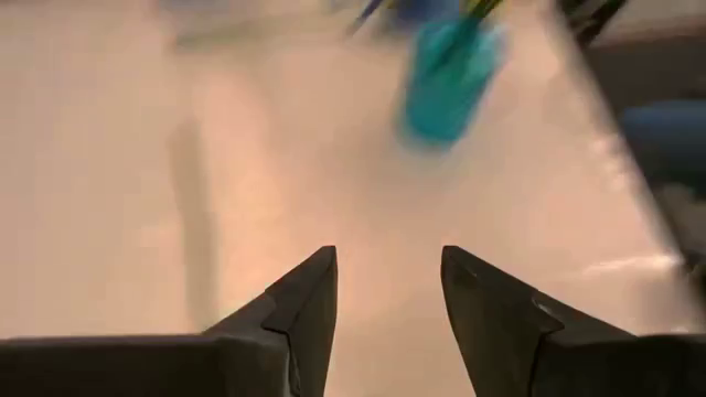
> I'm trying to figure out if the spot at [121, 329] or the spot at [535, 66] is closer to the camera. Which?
the spot at [121, 329]
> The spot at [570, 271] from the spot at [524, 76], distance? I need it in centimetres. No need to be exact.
19 centimeters
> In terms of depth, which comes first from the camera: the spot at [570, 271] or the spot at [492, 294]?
the spot at [492, 294]
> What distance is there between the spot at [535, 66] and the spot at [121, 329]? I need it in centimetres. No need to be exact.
42 centimeters
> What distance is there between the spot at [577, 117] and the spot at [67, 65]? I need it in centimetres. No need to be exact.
48 centimeters
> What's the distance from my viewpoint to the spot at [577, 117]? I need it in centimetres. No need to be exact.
33 centimeters
